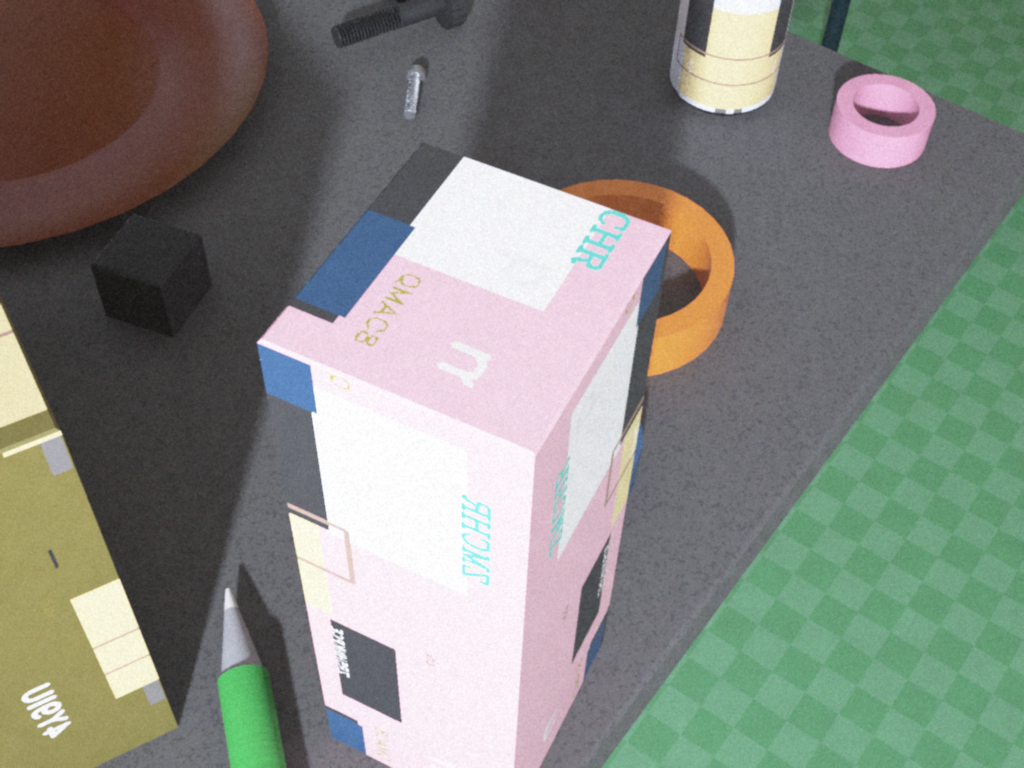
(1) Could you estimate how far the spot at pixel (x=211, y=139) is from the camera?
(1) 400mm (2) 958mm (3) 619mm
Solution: (3) 619mm
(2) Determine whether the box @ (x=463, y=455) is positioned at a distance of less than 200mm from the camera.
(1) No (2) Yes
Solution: (1) No
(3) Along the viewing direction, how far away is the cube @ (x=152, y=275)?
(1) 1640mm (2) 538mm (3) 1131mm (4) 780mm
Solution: (2) 538mm
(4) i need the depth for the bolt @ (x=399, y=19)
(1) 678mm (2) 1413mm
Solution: (1) 678mm
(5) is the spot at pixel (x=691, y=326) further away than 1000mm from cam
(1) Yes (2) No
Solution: (2) No
